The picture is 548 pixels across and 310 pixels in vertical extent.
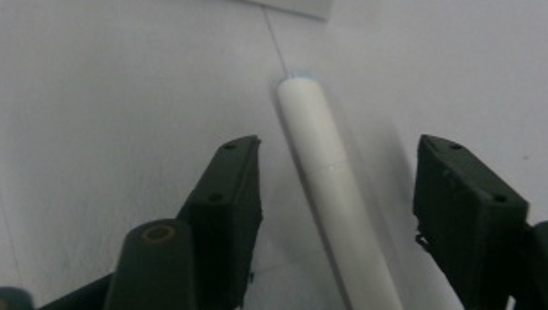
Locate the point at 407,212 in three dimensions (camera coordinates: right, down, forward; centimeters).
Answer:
(4.0, 1.7, 11.4)

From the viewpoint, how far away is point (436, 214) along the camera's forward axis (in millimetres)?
82

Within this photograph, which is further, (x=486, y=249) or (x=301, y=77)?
(x=301, y=77)

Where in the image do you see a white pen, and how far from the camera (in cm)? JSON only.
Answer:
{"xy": [328, 172], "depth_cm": 10.7}

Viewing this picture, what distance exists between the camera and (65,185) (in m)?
0.121

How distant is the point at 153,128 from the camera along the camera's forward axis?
0.397 ft

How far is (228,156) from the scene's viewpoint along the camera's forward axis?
3.40 inches

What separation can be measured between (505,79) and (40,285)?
0.501 ft

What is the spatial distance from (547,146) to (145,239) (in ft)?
0.379

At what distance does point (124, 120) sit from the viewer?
4.79 inches

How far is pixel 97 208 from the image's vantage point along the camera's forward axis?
4.72 inches

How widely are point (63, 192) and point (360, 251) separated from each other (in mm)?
89

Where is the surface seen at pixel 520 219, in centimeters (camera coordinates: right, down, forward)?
(4.2, 1.1, 6.4)

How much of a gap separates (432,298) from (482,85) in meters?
0.066

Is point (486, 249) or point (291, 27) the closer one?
point (486, 249)

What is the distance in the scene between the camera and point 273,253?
0.115 metres

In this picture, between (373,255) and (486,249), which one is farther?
(373,255)

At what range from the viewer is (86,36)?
125 mm
